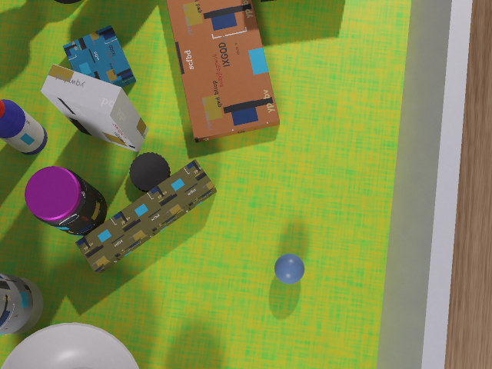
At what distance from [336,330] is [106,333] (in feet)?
0.966

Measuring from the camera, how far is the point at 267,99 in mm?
948

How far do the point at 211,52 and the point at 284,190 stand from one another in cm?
21.9

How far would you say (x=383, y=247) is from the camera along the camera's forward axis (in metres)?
0.919

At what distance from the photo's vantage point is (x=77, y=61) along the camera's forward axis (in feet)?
3.162

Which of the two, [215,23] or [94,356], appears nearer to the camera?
[94,356]

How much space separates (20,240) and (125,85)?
0.852ft

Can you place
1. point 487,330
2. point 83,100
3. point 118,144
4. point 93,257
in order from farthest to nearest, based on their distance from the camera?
point 487,330 > point 118,144 > point 93,257 > point 83,100

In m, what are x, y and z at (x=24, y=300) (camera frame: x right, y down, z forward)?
(-0.275, 0.144, 0.854)

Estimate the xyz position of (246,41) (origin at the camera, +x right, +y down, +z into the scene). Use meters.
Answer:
(0.001, -0.200, 0.966)

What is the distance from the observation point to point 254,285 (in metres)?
0.917

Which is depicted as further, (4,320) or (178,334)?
(178,334)

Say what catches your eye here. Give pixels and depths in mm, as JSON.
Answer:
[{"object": "box", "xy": [95, 107], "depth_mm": 795}, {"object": "cap", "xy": [148, 171], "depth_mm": 940}]

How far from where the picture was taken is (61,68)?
31.76 inches

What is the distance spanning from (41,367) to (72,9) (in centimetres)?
50.8

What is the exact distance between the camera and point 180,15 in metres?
0.979

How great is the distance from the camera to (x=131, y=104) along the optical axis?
854 millimetres

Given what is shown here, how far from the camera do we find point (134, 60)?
990 mm
